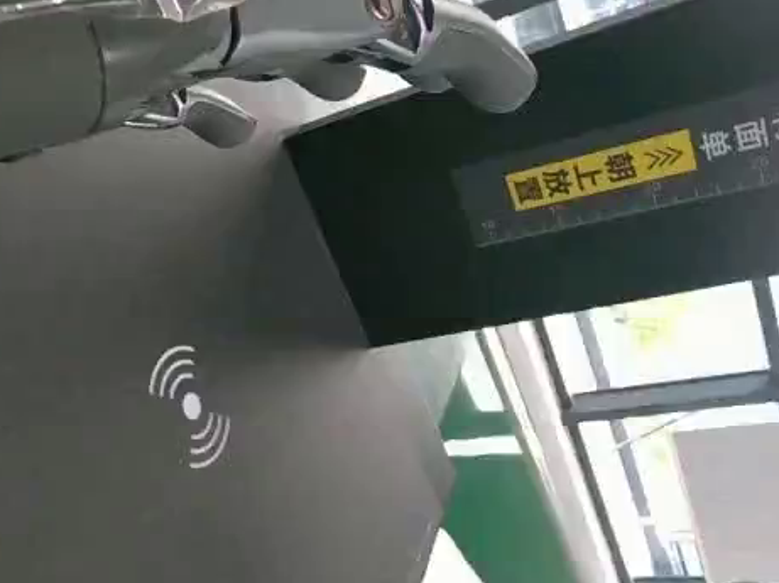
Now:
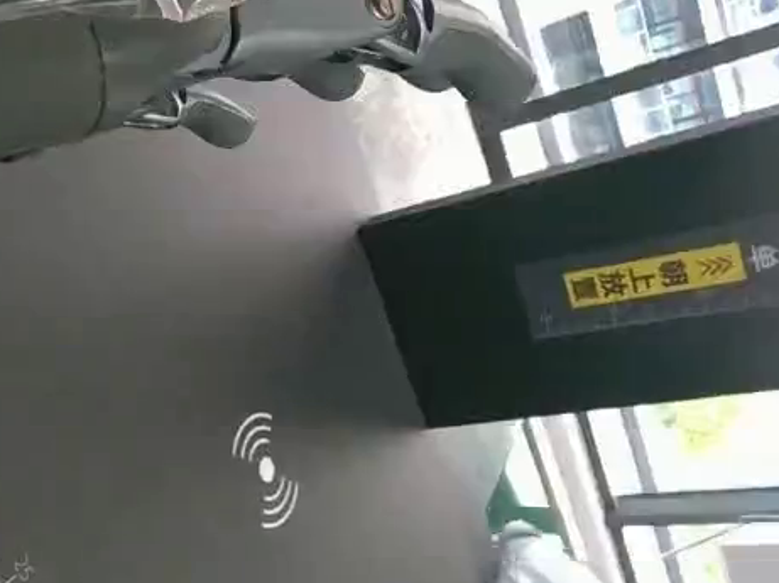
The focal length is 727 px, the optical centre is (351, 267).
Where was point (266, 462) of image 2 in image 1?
[190, 398]
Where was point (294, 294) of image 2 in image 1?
[214, 215]
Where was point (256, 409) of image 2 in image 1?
[175, 344]
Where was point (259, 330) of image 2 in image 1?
[174, 256]
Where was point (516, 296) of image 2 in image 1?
[456, 202]
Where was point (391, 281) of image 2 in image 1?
[323, 194]
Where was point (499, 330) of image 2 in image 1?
[440, 240]
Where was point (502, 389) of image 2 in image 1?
[447, 301]
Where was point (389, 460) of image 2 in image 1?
[332, 383]
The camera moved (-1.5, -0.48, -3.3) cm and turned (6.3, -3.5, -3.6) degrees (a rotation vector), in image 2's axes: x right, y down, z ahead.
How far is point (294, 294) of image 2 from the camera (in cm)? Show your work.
Match in image 1: (214, 215)
Lens distortion: small
Corrected for the turn = (214, 215) rotated by (-6.3, 3.5, 3.6) degrees = (261, 288)
Parallax in x = 261 − 294 = -33 px
Pixels from centre = 261 − 351 = -90 px
Depth = (focal length × move right − pixels from centre × move ahead) / parallax = (727 × (-1.5) − (-90) × (-3.3)) / (-33) = (-1090.5 − 297) / (-33) = -1387.5 / (-33) = 42.0 cm
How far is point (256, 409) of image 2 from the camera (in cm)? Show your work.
Match in image 1: (175, 344)
Lens distortion: small
Corrected for the turn = (175, 344) rotated by (-6.3, 3.5, 3.6) degrees = (212, 415)
Parallax in x = 212 − 256 = -44 px
Pixels from centre = 212 − 351 = -139 px
Depth = (focal length × move right − pixels from centre × move ahead) / parallax = (727 × (-1.5) − (-139) × (-3.3)) / (-44) = (-1090.5 − 458.7) / (-44) = -1549.2 / (-44) = 35.2 cm
